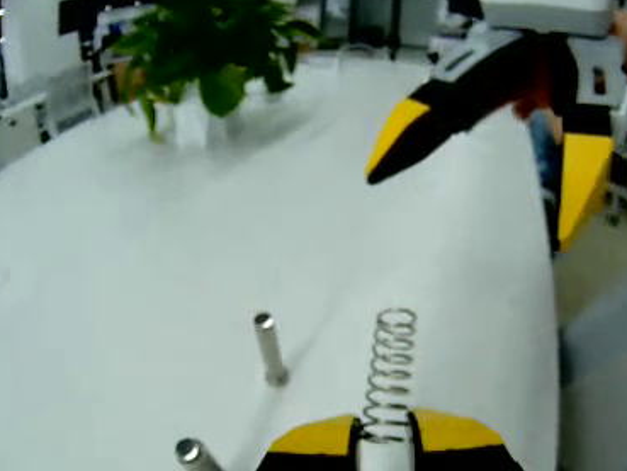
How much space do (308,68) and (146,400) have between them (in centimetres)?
134.8

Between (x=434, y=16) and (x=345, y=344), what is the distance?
5.833m

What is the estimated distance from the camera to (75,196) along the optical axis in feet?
1.628

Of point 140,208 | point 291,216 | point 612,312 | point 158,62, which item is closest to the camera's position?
point 612,312

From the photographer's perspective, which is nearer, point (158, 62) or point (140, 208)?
point (140, 208)

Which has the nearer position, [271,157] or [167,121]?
[271,157]

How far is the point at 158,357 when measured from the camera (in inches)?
9.78

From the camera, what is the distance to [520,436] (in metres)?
0.175

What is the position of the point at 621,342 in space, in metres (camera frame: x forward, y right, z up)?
(0.175, 0.212, -0.076)

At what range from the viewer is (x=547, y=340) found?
0.235 meters

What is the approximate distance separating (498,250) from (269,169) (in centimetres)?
33.1

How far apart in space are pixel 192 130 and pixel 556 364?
0.632 meters

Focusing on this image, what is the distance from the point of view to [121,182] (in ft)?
1.701

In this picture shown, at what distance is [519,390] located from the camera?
20.4 cm

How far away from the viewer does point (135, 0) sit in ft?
14.399

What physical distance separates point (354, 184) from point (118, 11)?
6.085m

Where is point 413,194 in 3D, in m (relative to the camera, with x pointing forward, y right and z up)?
(0.437, 0.124, 0.052)

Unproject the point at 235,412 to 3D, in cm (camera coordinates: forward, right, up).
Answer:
(21.2, -5.5, -11.3)

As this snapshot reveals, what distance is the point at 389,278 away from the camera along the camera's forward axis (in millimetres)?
313

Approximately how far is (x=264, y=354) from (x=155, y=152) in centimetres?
53.2

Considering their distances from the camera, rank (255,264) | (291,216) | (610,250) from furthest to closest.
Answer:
(610,250) → (291,216) → (255,264)

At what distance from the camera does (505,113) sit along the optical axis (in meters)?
0.820

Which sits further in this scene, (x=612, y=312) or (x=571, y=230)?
(x=612, y=312)
